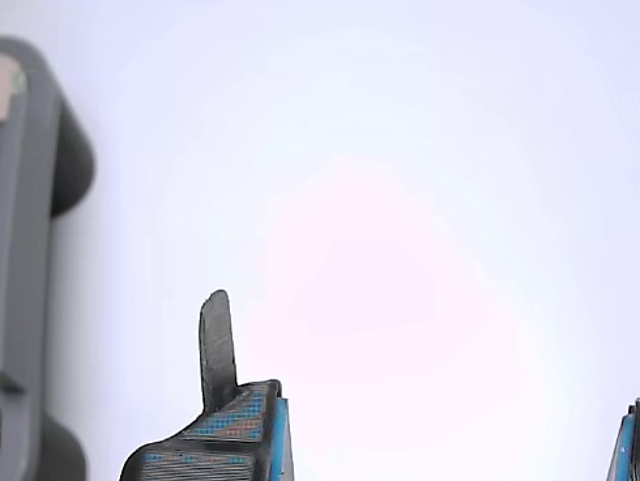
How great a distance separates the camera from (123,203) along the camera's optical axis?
0.327 metres

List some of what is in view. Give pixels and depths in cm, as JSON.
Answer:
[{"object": "fixture", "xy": [11, 297], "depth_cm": 24.0}]

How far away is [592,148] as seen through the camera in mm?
316

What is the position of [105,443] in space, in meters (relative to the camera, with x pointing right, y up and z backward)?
(-0.073, -0.068, -0.289)

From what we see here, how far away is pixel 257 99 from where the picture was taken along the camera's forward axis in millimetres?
340

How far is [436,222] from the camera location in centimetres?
31.0

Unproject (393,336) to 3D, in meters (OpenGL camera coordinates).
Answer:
(0.024, -0.031, -0.295)

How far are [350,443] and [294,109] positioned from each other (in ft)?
0.420

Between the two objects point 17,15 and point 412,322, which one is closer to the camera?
point 412,322

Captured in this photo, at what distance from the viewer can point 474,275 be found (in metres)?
0.300

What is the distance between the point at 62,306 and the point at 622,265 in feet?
0.650

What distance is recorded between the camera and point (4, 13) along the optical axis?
14.76 inches

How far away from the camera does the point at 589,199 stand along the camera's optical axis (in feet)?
1.006

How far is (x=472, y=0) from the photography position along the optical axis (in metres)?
0.351

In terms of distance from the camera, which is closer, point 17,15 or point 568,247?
point 568,247

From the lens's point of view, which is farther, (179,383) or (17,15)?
(17,15)

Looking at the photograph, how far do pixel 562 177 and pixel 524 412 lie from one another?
0.288 feet
